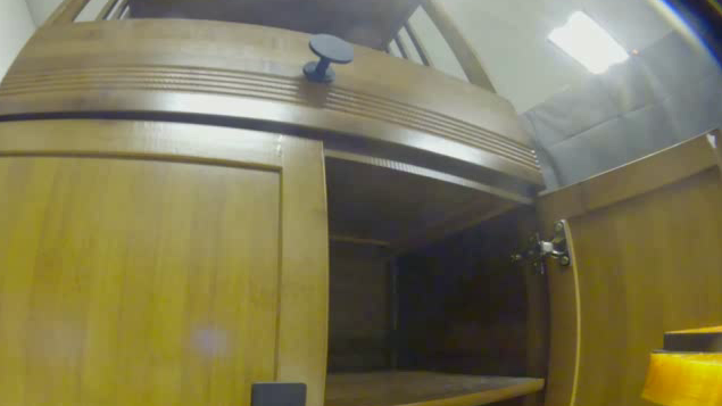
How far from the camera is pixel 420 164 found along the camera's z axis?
0.36 meters

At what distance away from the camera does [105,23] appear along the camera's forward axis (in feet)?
0.94

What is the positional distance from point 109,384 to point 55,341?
0.05 meters

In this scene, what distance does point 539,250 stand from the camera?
42.3 centimetres

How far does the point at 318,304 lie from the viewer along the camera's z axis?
0.24m

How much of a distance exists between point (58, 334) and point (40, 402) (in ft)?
0.18

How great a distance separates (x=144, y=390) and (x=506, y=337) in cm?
44.1

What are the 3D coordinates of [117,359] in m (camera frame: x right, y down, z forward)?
(-0.144, 0.107, 0.164)

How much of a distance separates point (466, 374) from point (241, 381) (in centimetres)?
39.9

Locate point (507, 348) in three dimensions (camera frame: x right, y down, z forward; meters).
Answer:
(0.216, 0.199, 0.433)

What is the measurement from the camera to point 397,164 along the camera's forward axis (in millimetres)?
348

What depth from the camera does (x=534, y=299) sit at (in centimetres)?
41.5

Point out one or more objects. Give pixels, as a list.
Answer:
- black knob (329, 55)
- shoe cabinet (248, 74)

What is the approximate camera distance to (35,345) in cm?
14.0

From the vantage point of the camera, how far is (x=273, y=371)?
20.9 cm
